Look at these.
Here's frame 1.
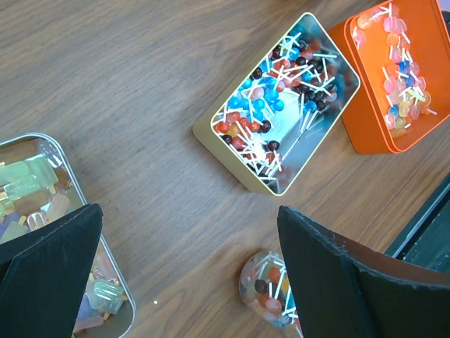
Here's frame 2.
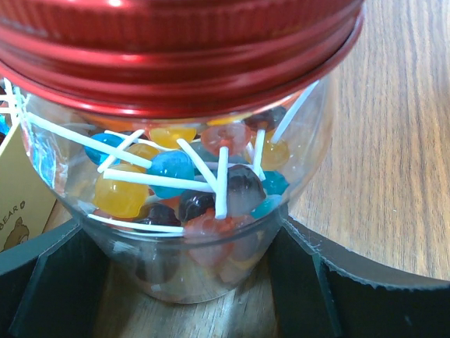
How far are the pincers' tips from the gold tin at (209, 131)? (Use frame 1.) 166 mm
